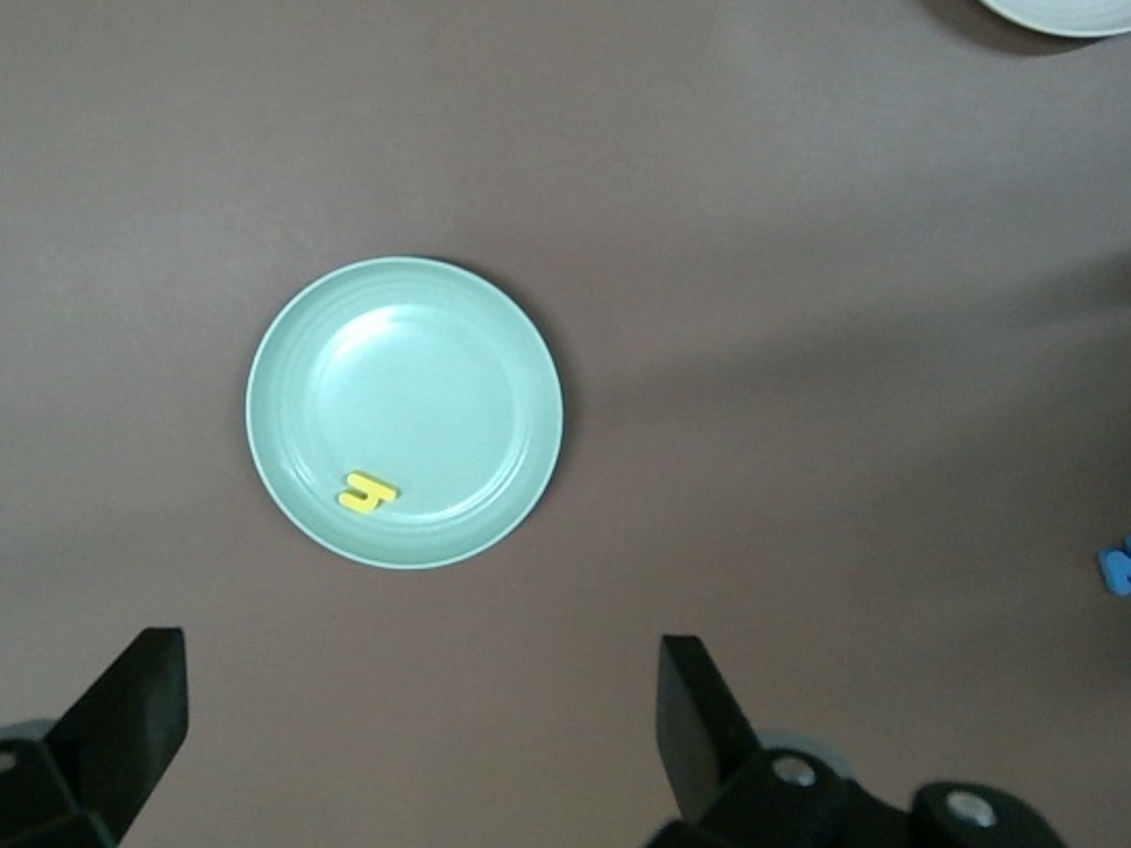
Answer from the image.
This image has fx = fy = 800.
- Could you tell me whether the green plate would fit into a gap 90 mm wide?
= Nope.
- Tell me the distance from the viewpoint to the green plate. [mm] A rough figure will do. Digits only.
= 522
